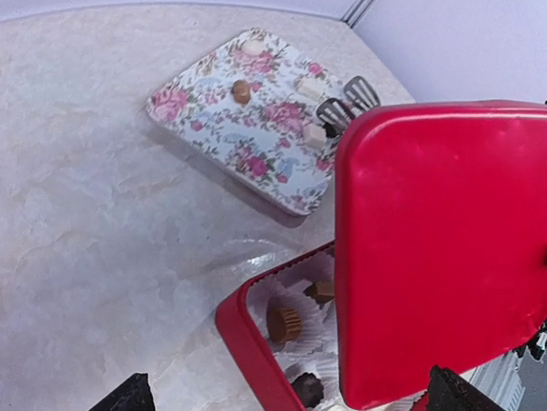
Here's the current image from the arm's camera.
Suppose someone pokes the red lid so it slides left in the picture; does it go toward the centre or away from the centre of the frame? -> toward the centre
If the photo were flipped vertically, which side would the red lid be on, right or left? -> right
